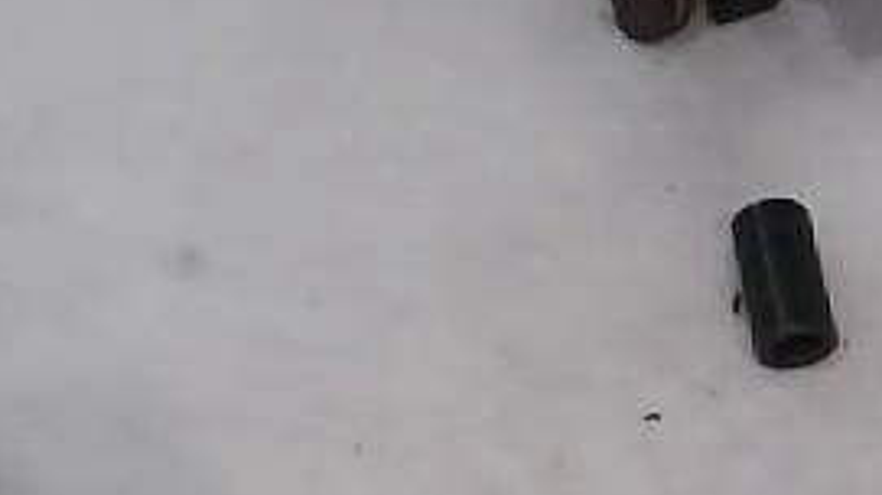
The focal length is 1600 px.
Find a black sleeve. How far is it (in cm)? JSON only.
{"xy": [785, 288], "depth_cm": 33.8}
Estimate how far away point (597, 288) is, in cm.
34.7
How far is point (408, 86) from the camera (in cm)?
36.4
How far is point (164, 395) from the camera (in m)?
0.317
